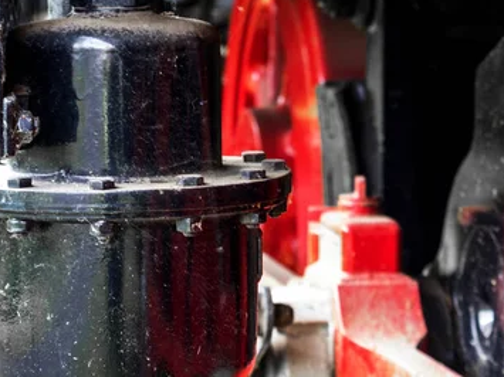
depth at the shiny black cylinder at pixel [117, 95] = 1.9 m.
